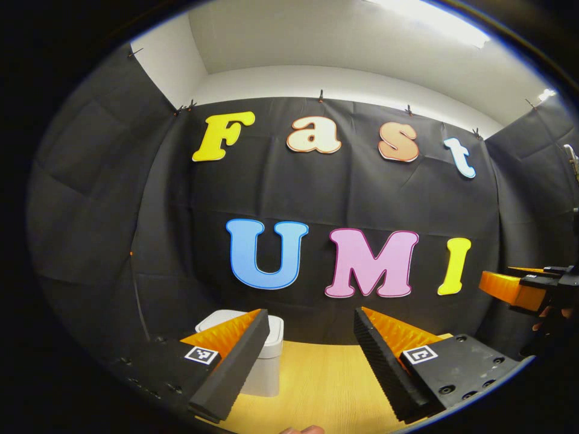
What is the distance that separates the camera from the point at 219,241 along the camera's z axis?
31.01 inches

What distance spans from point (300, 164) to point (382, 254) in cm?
52.8

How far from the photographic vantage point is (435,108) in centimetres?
76.4

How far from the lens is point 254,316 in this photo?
129 mm

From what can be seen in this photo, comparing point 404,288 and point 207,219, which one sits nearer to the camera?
point 404,288

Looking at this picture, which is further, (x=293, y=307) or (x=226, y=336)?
(x=293, y=307)

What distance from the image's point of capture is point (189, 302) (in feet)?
2.658

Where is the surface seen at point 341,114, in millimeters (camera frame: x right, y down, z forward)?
(238, -590, 816)

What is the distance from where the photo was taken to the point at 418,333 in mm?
72

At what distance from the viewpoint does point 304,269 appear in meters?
0.718

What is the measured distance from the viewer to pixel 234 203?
796 mm

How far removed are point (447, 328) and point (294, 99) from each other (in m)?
1.584

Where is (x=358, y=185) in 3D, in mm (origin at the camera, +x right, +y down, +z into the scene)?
(274, -147, 728)

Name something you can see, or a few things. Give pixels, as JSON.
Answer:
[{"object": "wood tabletop", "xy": [325, 386]}]

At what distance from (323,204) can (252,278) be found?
0.445m

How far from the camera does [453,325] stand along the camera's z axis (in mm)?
535

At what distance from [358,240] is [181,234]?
792mm

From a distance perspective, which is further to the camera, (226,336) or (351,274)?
(351,274)
